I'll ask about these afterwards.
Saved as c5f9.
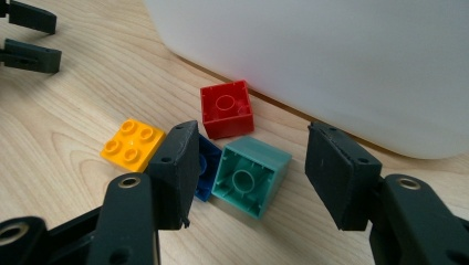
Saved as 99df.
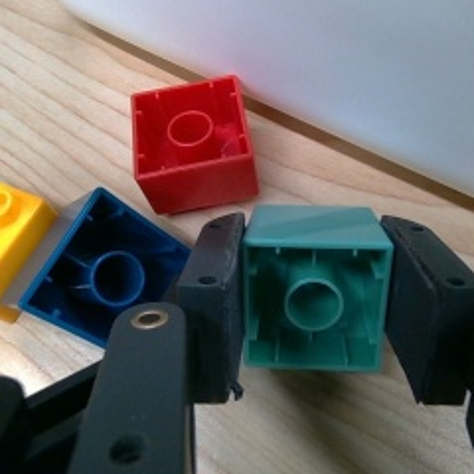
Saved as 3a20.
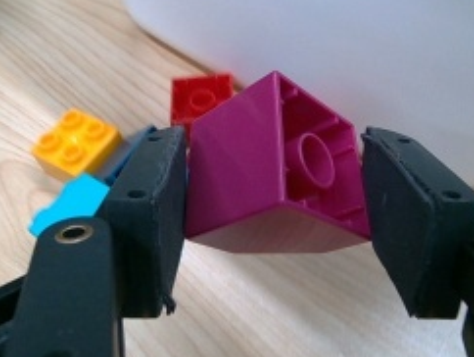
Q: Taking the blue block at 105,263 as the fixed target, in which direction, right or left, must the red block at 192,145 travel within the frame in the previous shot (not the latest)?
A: left
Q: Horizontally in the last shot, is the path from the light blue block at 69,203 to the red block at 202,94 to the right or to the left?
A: right
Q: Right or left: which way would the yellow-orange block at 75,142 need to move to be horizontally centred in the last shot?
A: right
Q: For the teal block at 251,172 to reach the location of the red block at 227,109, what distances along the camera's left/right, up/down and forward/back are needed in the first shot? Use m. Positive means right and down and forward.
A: -0.014, -0.036, 0.026
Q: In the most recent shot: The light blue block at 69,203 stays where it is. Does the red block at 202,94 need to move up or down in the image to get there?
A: down
